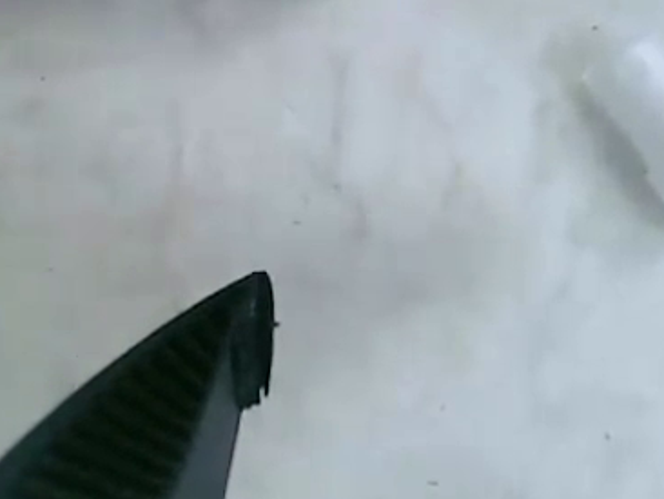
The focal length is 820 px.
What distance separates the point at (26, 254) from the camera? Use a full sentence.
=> The z-distance from the camera to the point at (26, 254) is 7.2 in.
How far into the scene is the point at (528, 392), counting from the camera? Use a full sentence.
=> The point at (528, 392) is at a depth of 6.9 in.
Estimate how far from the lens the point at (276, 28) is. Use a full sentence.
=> From the lens, the point at (276, 28) is about 7.4 in away.
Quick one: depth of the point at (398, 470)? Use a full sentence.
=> The distance between the camera and the point at (398, 470) comes out to 6.8 in.
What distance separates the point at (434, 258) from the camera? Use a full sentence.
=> From where the picture was taken, the point at (434, 258) is about 7.1 in away.
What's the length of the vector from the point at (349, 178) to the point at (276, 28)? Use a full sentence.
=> The distance of the point at (349, 178) from the point at (276, 28) is about 1.6 in.
